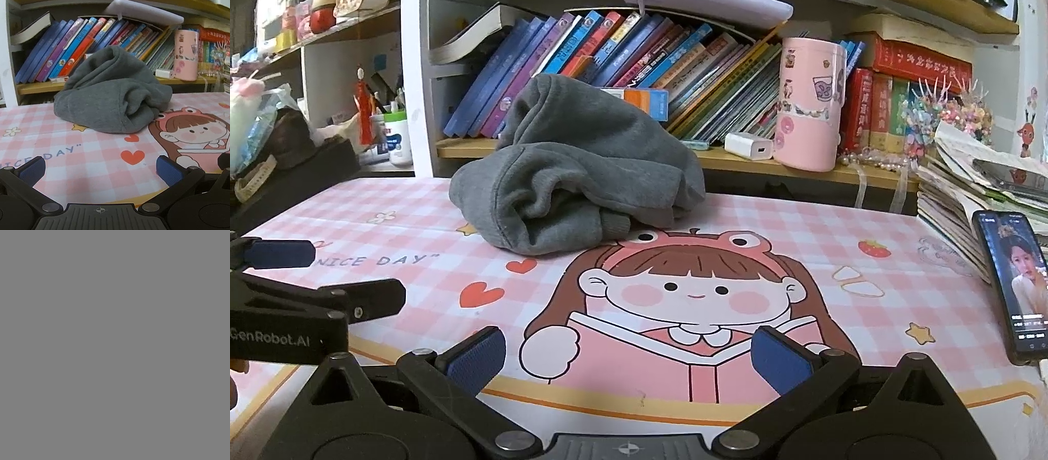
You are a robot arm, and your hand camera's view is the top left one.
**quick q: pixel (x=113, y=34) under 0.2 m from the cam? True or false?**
False

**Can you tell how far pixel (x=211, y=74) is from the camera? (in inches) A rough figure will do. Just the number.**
23

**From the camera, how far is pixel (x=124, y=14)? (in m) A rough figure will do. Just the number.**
0.44

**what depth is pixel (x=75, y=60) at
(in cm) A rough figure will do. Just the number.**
49

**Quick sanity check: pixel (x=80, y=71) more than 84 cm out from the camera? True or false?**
False

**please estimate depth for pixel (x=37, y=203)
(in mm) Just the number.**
59

